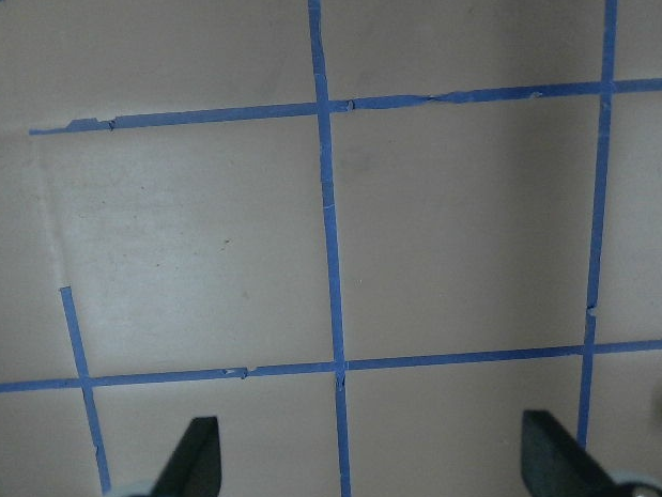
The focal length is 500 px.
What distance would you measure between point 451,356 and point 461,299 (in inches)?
2.28

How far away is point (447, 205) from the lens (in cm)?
43.9

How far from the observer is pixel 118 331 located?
18.47 inches

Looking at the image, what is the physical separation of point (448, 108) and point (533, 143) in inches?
3.14

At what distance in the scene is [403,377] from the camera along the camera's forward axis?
0.483m

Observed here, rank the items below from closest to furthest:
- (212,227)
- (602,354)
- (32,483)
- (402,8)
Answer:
(402,8)
(212,227)
(602,354)
(32,483)

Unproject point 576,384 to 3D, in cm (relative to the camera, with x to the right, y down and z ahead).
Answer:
(24.0, 13.2, 48.5)

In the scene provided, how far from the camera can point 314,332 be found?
470mm

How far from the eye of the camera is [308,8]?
397 mm

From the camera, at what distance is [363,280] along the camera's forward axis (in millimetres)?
457

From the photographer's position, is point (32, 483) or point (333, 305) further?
point (32, 483)

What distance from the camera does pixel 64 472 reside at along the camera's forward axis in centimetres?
51.0

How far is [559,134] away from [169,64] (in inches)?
13.10

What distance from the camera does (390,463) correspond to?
508 millimetres

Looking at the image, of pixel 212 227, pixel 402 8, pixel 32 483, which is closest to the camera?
pixel 402 8

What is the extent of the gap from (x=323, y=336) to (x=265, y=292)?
69 millimetres

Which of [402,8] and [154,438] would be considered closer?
[402,8]

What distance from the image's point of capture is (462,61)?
408mm

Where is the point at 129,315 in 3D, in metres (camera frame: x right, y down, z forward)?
(-0.188, 0.063, 0.465)

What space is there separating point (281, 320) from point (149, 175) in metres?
0.175

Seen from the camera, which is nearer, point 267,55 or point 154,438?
point 267,55

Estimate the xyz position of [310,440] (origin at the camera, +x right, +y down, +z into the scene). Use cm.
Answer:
(-2.0, 19.3, 50.1)

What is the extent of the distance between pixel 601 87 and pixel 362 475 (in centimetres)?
42.7
